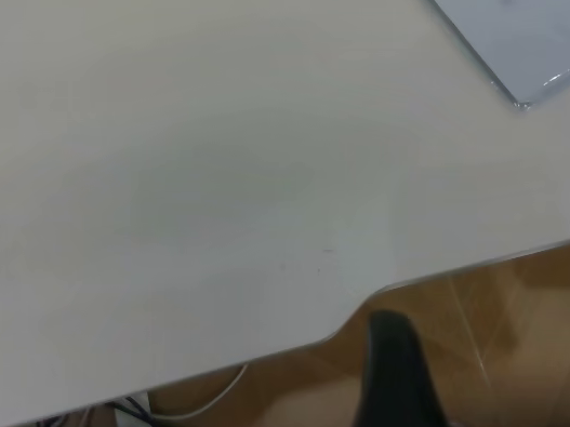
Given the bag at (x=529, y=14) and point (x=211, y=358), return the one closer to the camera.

point (x=211, y=358)

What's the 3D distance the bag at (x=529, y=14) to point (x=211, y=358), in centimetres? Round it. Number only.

37

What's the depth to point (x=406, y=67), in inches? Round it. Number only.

20

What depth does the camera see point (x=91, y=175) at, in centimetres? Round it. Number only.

48

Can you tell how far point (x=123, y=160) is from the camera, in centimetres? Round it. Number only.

48

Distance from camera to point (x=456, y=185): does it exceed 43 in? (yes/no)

no

